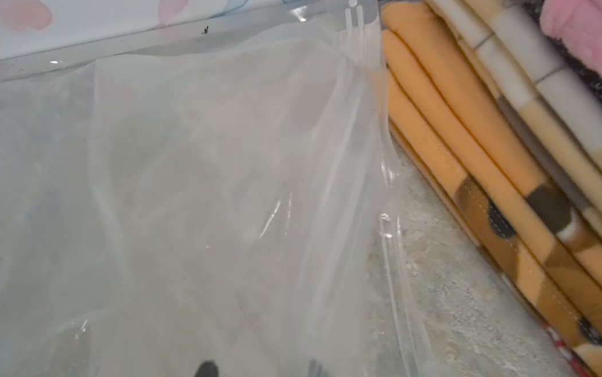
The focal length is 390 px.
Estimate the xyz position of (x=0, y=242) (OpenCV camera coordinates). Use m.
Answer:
(-0.198, 0.033, 0.238)

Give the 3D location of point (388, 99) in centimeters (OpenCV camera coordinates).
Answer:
(7.5, -7.4, 34.1)

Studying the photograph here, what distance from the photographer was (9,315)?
22.4 cm

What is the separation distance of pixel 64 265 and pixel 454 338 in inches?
10.62

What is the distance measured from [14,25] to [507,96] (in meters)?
0.403

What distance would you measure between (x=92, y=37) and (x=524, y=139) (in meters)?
0.377

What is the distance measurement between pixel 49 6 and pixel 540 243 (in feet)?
1.370

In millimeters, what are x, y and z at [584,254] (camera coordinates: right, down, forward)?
(193, 40, 290)

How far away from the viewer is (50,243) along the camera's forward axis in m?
0.245

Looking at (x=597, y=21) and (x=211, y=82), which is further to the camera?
(x=211, y=82)

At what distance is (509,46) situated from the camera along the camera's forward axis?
30.3 cm

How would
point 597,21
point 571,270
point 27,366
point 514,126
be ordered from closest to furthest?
point 27,366 → point 597,21 → point 571,270 → point 514,126

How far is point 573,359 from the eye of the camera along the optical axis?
298 millimetres

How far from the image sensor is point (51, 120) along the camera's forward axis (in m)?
0.280

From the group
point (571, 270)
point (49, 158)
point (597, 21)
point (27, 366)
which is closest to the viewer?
point (27, 366)

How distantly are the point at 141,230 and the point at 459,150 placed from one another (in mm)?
248

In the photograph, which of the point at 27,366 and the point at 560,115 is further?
the point at 560,115

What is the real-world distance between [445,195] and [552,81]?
107mm

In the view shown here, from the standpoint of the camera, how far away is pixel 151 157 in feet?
0.942

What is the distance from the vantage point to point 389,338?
10.93 inches

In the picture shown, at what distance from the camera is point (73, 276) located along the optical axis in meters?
0.242

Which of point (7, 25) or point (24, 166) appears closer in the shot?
point (24, 166)

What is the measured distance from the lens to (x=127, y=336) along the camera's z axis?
0.237 m
